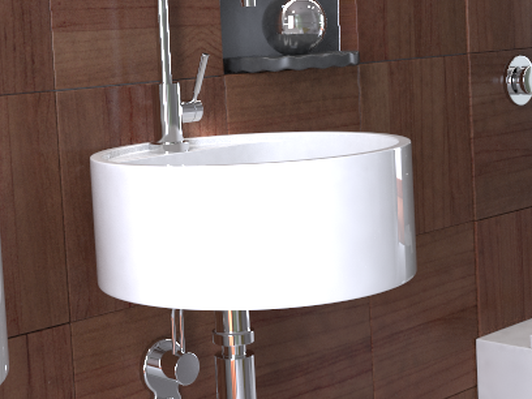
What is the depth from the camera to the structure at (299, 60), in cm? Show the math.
Edge pixels: (224, 66), (358, 58)
Actual size across the view ≈ 21.7 cm
Size in pixels = √((358 − 224)² + (66 − 58)²) = 134 px
Focal length ≈ 1160 px
Depth = focal length × actual size / size in pixels = 1160 × 21.7 / 134 = 187.9 cm
